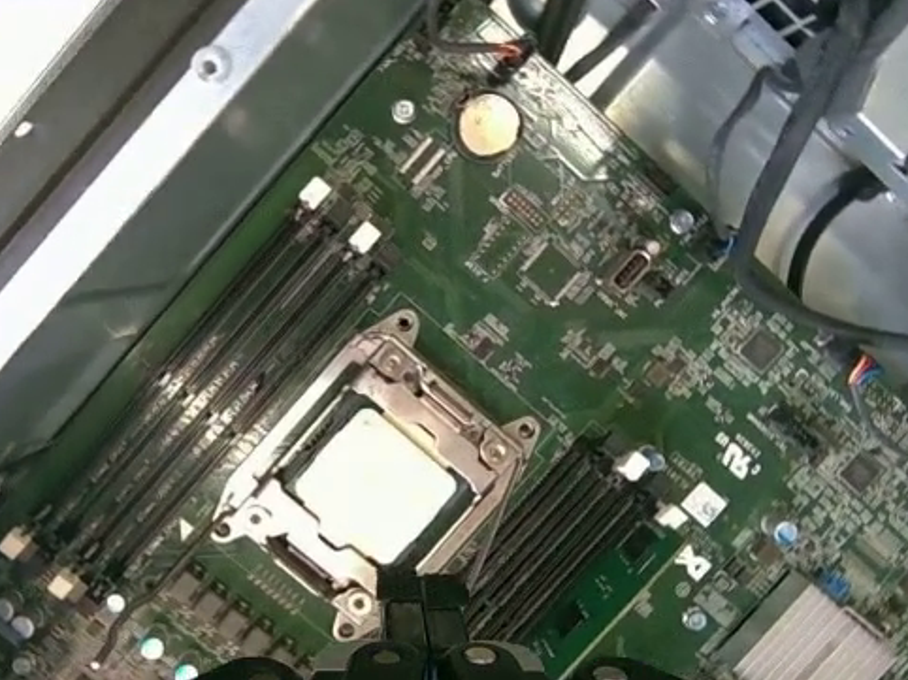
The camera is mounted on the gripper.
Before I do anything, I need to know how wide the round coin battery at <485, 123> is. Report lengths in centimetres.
2.0 cm
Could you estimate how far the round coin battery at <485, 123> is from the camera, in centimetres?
24.3 cm
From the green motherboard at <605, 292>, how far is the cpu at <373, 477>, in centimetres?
10.1 cm
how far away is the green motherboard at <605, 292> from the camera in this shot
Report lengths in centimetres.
25.6 cm
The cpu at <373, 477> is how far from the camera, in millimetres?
250 mm
